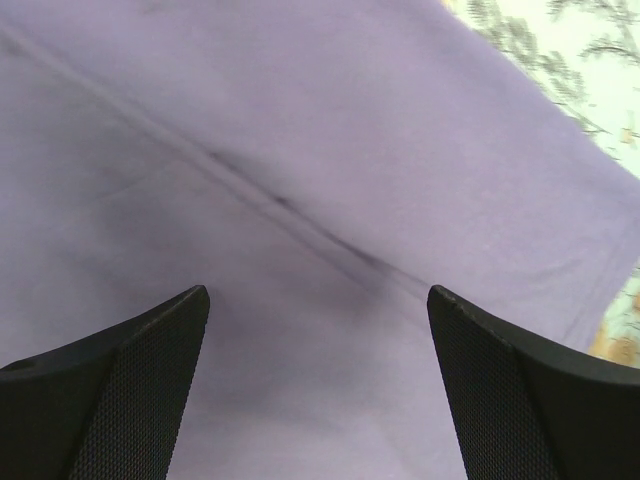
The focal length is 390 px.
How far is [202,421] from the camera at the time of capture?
0.17 m

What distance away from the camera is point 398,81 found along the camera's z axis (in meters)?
0.17

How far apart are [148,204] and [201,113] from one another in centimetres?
3.9

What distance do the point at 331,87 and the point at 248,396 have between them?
5.36 inches

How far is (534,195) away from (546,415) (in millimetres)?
161

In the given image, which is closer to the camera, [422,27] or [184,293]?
[184,293]

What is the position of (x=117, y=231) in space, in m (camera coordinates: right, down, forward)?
(-0.075, -0.005, 0.144)

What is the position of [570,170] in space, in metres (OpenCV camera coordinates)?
(0.135, -0.040, 0.209)

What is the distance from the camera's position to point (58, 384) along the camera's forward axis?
6.6cm

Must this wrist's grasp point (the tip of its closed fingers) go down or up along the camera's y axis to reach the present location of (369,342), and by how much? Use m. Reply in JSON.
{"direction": "down", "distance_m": 0.027}

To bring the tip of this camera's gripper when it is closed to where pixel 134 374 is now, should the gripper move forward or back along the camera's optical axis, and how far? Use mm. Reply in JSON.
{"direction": "back", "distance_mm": 58}

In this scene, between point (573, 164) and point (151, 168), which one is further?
point (573, 164)

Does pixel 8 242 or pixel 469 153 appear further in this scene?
pixel 469 153

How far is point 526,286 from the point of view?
21.3 centimetres

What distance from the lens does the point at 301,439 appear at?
0.18m

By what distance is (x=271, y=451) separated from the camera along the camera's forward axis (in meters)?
0.18

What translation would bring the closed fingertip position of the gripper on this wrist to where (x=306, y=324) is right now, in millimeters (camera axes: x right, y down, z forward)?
(-5, 16, 25)

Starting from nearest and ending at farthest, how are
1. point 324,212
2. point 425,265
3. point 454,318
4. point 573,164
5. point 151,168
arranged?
point 454,318 < point 151,168 < point 324,212 < point 425,265 < point 573,164

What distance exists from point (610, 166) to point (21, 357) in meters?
0.29

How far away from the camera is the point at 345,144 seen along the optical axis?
16.7 centimetres

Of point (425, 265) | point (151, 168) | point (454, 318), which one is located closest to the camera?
point (454, 318)

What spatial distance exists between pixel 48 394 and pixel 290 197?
0.372ft

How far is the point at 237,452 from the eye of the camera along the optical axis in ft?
0.57

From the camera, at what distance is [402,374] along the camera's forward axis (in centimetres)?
19.5

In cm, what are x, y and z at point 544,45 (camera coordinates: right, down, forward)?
(11.0, -9.8, 19.1)

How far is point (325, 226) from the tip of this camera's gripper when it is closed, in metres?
0.03

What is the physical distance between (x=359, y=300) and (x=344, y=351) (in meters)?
0.03
